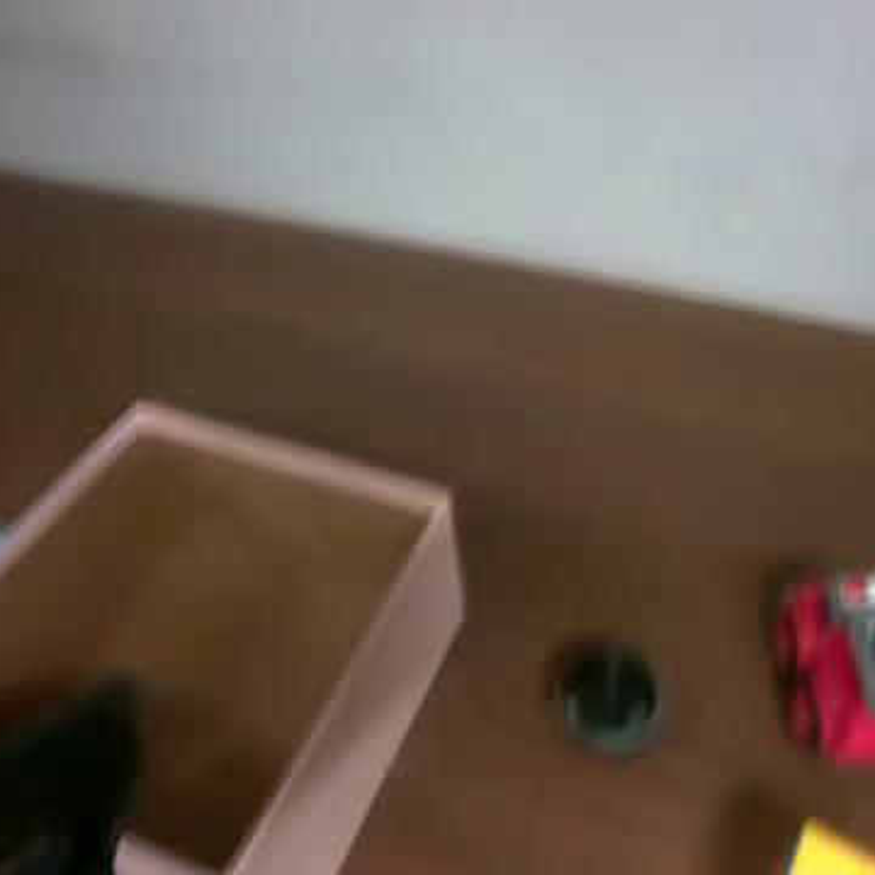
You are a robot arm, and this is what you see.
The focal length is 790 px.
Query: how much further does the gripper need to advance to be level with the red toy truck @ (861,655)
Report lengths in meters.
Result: Roughly 0.205 m ahead of the tips.
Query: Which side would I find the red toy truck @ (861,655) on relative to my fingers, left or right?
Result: I'd say right.
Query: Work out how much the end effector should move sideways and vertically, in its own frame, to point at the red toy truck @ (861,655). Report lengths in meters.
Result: Move 0.151 m to the right and 0.162 m down.
